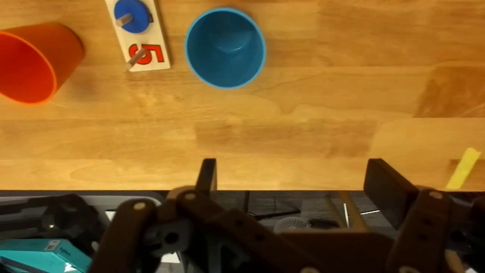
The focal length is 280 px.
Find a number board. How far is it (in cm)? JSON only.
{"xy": [142, 37], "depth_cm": 33.0}
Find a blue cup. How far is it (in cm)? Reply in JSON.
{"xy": [225, 48], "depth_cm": 34.5}
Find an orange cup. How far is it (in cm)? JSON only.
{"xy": [55, 52], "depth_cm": 29.1}
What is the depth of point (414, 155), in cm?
44.3
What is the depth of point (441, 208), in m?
0.106
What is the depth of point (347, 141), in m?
0.427
